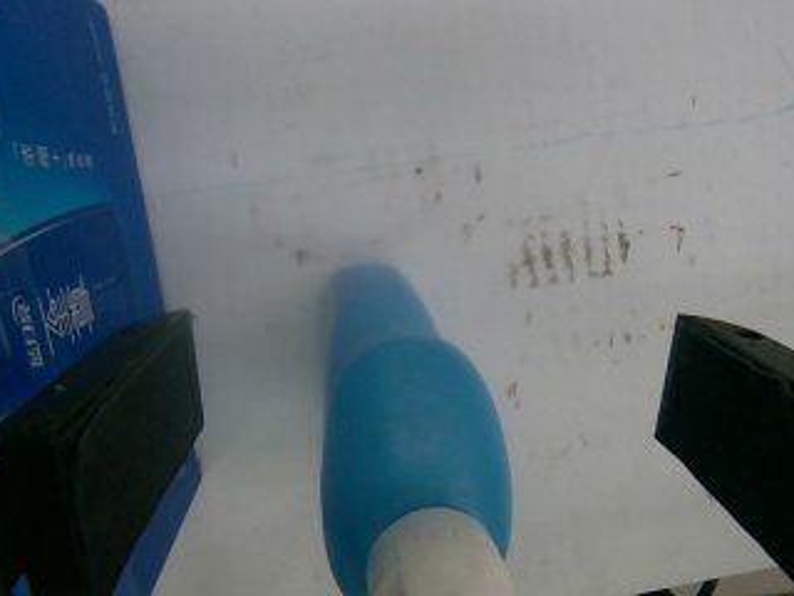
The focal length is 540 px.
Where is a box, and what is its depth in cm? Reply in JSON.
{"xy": [3, 259], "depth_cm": 14.4}
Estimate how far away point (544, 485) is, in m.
0.334
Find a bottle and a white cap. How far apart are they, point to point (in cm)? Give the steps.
Bottle: pixel (415, 465), depth ~ 13.4 cm
White cap: pixel (435, 557), depth ~ 11.8 cm
Difference in the image plane ~ 1.6 cm
Depth difference = 13.4 - 11.8 = 1.6 cm
Distance = sqrt(difference in the image plane**2 + depth difference**2) = sqrt(1.6**2 + 1.6**2) = 2.3 cm
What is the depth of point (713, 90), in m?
0.289
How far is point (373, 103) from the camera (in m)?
0.273
